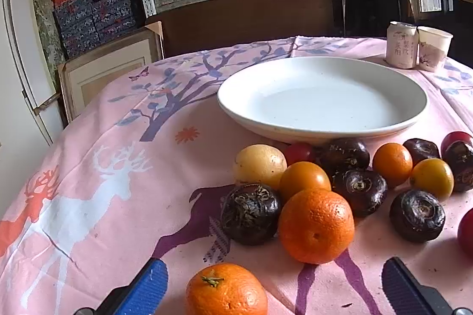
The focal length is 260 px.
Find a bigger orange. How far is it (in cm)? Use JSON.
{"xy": [316, 226], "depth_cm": 14.3}
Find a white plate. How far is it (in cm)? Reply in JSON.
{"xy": [323, 100], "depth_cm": 32.2}
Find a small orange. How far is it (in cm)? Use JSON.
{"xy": [227, 303], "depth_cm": 11.6}
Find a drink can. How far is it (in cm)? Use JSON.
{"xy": [402, 44], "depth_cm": 40.0}
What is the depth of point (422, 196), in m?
0.170
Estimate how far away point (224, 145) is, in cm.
27.4
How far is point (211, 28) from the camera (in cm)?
103.9
